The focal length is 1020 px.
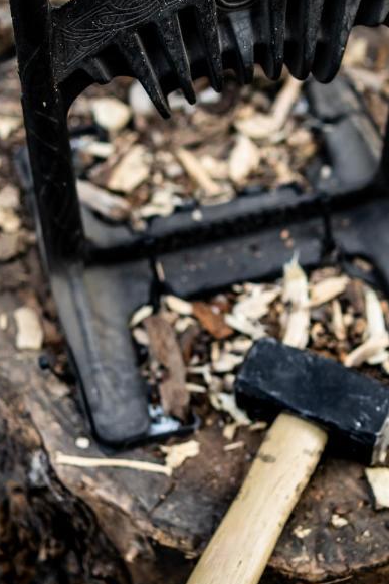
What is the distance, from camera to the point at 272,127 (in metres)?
2.37

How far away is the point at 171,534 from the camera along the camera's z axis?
1.79 m

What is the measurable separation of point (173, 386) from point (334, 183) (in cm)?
60

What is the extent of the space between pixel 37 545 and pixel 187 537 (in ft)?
1.13

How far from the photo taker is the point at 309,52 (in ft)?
5.53

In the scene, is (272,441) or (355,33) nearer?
(272,441)

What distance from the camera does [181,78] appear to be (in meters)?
1.67

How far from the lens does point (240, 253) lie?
2130mm

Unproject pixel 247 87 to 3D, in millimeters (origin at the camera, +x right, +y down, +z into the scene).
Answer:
(129, -496, 2468)

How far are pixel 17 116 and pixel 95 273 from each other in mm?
522

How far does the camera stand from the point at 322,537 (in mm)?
1791

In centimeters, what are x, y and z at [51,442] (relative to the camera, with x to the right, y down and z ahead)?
(-26, 28, 189)

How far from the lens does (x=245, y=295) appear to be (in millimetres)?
2102

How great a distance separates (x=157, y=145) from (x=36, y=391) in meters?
0.70

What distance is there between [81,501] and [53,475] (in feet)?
0.23

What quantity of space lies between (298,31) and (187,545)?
2.95 feet

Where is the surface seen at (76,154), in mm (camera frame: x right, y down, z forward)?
(-267, -313, 2321)

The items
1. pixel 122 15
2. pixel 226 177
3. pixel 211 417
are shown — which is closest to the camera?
pixel 122 15

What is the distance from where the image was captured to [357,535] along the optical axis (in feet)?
5.87

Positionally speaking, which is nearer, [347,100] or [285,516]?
[285,516]

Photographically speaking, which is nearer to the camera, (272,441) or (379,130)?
(272,441)

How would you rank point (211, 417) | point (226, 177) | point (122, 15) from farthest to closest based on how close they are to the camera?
point (226, 177)
point (211, 417)
point (122, 15)

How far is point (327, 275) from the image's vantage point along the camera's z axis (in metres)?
2.12
